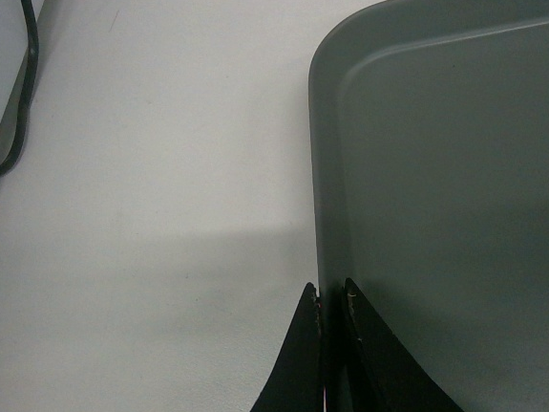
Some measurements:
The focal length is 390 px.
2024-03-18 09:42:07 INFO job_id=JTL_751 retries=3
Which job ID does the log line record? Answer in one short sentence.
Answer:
The job ID in the log line is JTL_751.
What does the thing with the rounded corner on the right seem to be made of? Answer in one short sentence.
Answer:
It seems to be made of smooth plastic.
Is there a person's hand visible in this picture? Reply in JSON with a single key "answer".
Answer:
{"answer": "no"}
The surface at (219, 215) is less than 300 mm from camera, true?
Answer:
yes
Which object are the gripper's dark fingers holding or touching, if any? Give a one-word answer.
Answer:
Tray
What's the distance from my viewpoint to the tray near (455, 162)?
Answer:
119 mm
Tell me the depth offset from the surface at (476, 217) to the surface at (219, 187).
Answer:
40 mm
